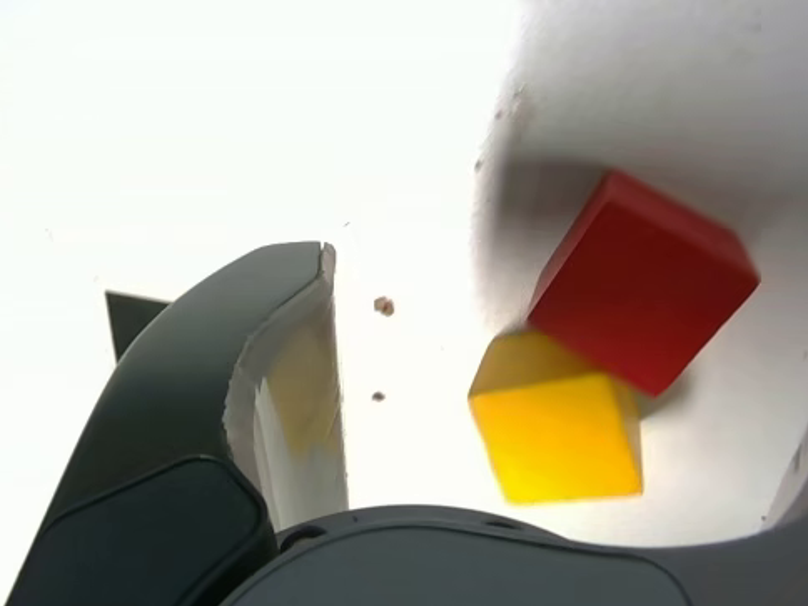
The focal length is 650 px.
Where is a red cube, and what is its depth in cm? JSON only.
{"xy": [646, 276], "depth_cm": 16.1}
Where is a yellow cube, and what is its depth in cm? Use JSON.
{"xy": [555, 418], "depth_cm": 18.8}
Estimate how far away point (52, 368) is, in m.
0.323
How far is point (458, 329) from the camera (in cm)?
22.9
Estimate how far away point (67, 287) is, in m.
0.296
